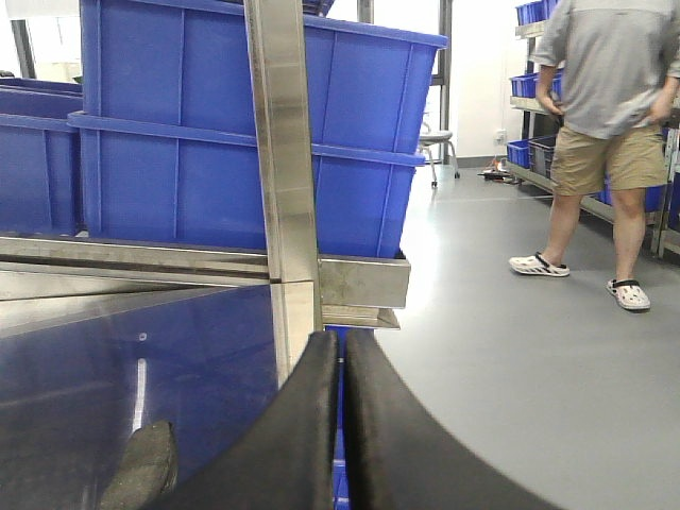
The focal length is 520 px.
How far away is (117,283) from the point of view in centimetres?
66.9

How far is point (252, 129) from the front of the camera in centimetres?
70.3

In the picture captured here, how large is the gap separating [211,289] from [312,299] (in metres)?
0.139

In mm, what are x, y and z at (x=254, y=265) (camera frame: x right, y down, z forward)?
(-115, 38, 709)

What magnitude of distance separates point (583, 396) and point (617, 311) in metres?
0.765

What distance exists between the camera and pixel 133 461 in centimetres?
34.8

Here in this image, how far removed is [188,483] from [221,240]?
0.704 m

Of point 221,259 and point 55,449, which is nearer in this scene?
point 55,449

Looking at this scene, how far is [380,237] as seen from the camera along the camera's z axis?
778mm

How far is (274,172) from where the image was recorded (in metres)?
0.632

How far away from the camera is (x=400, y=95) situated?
71.5cm

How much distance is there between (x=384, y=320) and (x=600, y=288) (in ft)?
7.649

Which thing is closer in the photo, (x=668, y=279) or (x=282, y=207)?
(x=282, y=207)

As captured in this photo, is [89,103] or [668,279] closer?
[89,103]

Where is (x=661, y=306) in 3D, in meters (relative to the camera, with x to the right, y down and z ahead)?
(1.525, 0.330, 2.514)

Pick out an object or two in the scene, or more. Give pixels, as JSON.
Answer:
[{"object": "standing person", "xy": [606, 138]}]

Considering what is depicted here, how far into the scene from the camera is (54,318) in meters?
0.597

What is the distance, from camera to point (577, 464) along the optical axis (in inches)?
62.23
